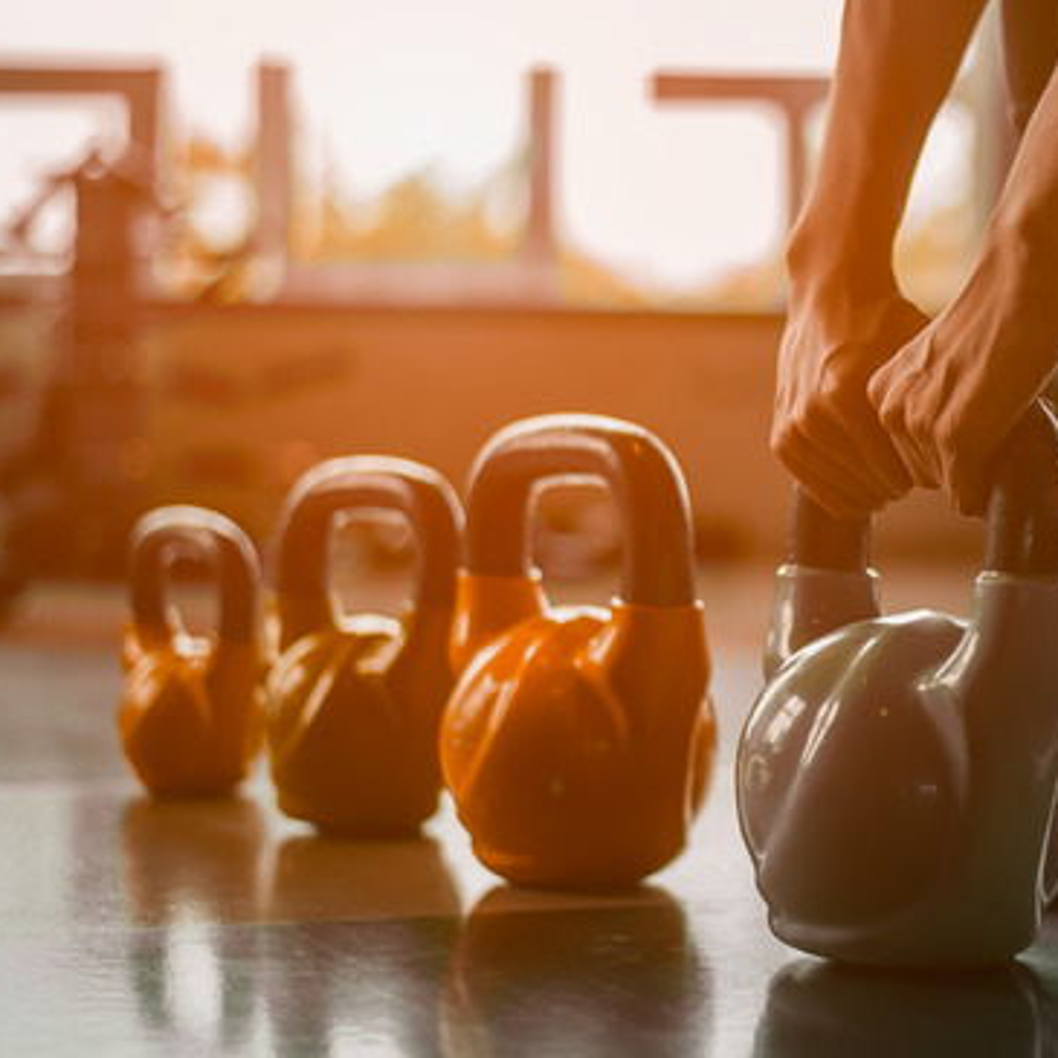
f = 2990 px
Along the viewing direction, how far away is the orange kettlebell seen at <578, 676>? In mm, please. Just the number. 1707
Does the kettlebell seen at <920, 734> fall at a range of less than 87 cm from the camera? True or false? False.
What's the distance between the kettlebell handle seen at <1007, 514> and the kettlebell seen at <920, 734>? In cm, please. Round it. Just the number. 12
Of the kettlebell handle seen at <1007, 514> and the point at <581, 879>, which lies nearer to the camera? kettlebell handle seen at <1007, 514>
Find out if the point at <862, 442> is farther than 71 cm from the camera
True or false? True.
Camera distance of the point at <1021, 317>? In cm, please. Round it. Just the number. 144
